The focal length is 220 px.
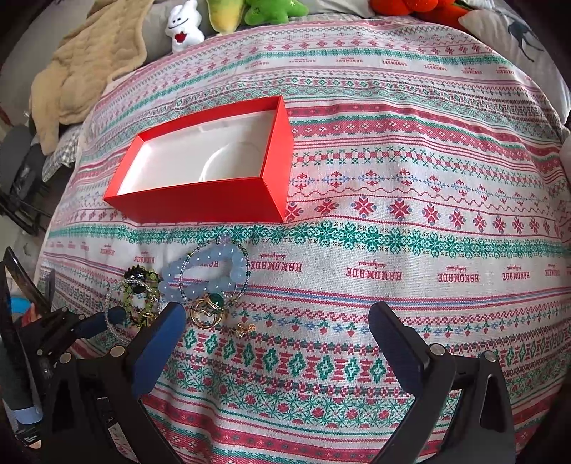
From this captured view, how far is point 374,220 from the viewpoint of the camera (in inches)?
6.05

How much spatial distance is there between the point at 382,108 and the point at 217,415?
32.0 cm

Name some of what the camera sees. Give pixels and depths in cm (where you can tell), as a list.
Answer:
- tan blanket (82,67)
- small gold charm (244,330): 15.0 cm

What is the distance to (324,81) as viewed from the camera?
0.231 m

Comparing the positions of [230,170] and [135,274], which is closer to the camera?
[230,170]

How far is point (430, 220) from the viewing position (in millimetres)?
143

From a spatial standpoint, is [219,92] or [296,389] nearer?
[296,389]

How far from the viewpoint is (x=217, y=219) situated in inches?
7.33

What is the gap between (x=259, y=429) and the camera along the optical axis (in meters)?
0.112

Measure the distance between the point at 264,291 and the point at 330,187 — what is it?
101 mm

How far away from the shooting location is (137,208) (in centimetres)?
18.5

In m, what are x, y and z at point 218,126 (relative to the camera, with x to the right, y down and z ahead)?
(-0.058, -0.110, 0.184)

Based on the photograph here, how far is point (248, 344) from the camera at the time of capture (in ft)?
0.475

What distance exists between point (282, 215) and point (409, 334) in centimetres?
12.6

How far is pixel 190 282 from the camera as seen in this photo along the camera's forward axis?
0.174 meters

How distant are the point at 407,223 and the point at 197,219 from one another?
0.178m

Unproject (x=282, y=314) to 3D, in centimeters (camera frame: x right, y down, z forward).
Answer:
(0.2, 5.1, 14.9)
